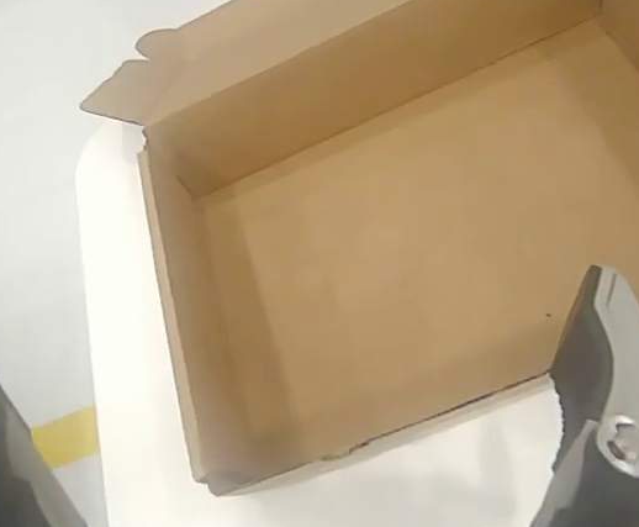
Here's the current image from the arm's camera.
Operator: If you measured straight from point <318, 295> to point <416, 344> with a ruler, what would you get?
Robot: 0.069 metres
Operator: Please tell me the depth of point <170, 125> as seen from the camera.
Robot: 0.390 metres
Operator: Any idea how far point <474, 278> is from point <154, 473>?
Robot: 0.224 metres
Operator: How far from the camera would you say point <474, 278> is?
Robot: 0.347 metres
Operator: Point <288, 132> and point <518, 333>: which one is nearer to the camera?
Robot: Point <518, 333>
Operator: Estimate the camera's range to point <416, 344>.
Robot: 0.342 metres
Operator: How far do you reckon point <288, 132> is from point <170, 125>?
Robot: 0.080 metres
